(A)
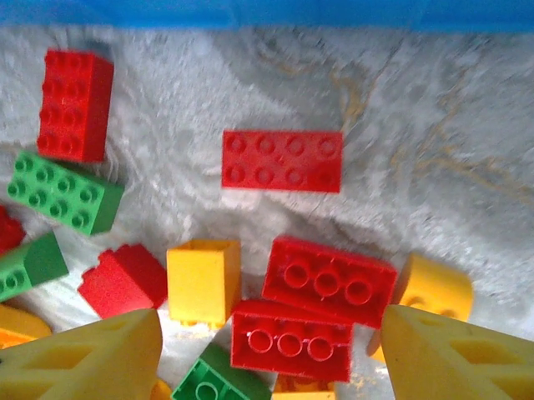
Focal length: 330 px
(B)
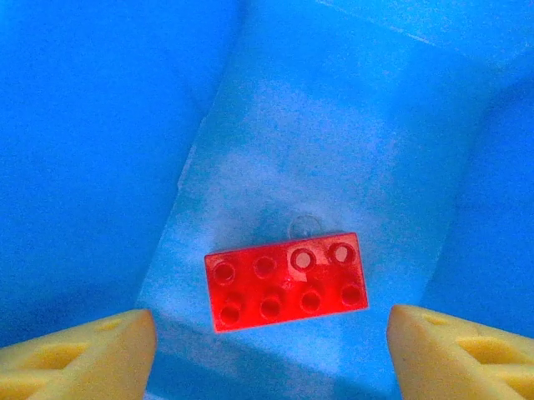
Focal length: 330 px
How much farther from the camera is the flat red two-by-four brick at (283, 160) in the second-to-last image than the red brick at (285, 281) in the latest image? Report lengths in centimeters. 3.7
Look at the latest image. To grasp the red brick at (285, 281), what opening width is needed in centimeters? 3.2
